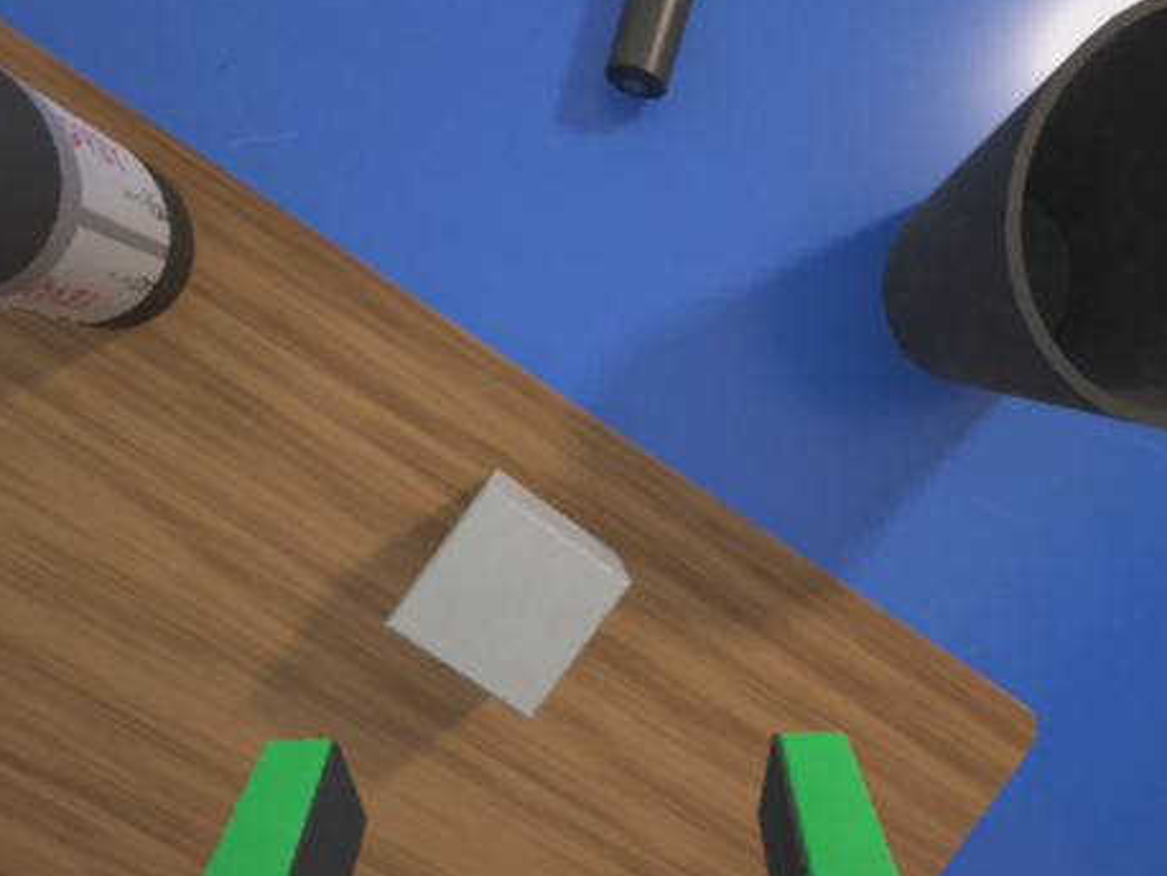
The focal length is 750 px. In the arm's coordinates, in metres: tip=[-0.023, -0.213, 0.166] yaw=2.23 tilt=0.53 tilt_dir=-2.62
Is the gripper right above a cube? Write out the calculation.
Cube: at (510, 597)
Spot straight below the gripper: (551, 632)
Error right in the image ≈ -0.009 m
Error up in the image ≈ 0.010 m
Image right, in the arm's axes = (cos(yaw), sin(yaw)) = (cos(2.23), sin(2.23)) = (-0.612, 0.790)
Image up, in the arm's axes = (-sin(yaw), cos(yaw)) = (-0.790, -0.612)
Move = error right × image right + error up × image up = -0.009 × (-0.612, 0.790) + 0.010 × (-0.790, -0.612) = (-0.002, -0.013) m
Goal = tip + move = (-0.023, -0.213) + (-0.002, -0.013) = (-0.025, -0.226) m
Distance to move = √((-0.002)² + (-0.013)²) = 0.013 m
Lined up (within 0.02 m)? 0.013 < 0.02, so yes
